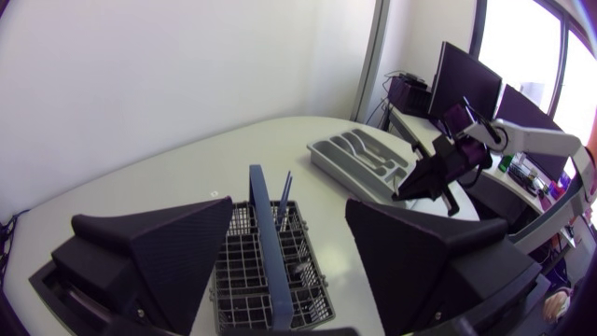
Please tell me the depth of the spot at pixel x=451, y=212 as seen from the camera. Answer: Around 0.253 metres
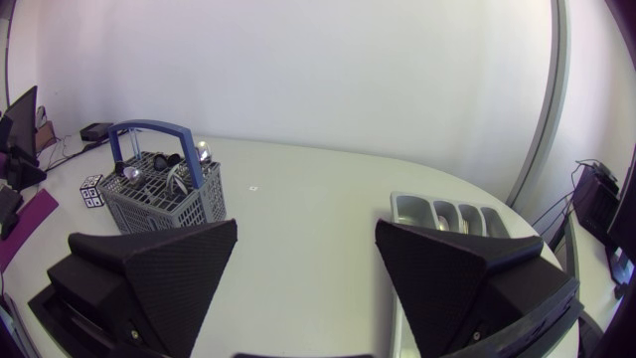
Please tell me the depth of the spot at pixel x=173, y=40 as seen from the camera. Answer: Around 0.628 metres
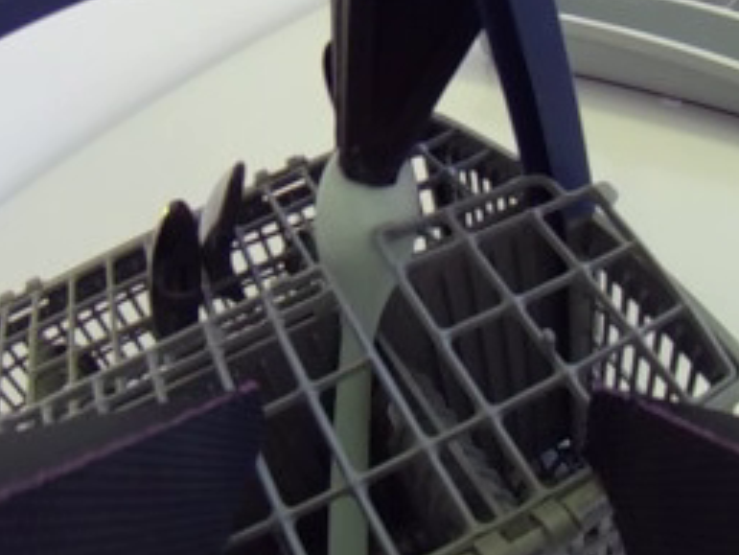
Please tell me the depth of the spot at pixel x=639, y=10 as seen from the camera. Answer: Around 0.454 metres
